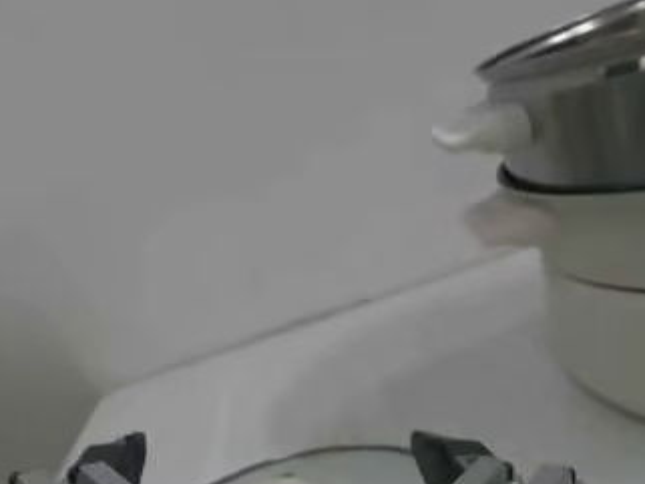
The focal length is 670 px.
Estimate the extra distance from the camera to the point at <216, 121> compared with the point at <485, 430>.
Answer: ~0.267 m.
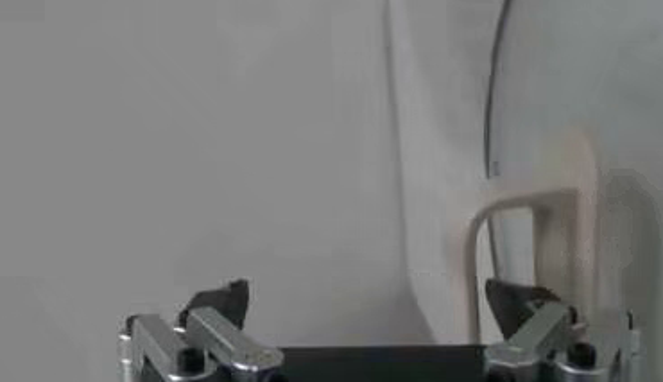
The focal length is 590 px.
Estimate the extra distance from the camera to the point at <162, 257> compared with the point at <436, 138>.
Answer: ~0.168 m.
